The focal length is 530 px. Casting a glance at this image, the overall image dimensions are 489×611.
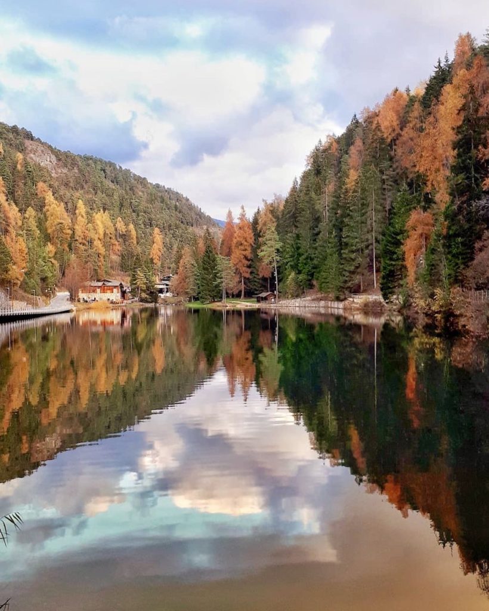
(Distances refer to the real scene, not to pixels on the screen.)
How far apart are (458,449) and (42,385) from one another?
1482cm

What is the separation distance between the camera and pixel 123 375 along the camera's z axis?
21984mm

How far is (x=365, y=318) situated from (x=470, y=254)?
61.5 feet

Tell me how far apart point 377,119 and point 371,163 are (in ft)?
38.7

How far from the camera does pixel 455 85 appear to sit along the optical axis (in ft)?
146

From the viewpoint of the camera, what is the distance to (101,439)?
13156mm

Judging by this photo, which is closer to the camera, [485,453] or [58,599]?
[58,599]

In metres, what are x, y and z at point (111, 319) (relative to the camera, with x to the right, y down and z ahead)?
(-17.04, 1.79, 68.19)

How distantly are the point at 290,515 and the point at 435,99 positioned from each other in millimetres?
58129

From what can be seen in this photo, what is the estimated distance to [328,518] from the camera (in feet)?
27.1

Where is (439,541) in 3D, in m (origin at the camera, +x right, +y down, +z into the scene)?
(2.74, 3.32, 7.50)

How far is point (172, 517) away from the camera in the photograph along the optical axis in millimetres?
8375

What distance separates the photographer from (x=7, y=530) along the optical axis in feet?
26.8

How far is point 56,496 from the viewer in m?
9.40

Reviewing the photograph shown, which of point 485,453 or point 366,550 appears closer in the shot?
point 366,550

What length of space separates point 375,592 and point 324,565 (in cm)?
80

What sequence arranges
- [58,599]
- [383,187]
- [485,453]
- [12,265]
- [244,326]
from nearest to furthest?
[58,599], [485,453], [244,326], [383,187], [12,265]

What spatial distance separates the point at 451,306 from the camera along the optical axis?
35719 mm

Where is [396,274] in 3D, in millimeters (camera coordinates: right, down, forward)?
(15921, -3271, 55719)

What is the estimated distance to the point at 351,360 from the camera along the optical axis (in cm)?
2459

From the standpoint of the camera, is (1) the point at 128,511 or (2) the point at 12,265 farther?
(2) the point at 12,265

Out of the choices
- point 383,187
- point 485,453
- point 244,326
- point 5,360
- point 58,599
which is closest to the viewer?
point 58,599

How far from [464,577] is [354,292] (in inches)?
2575
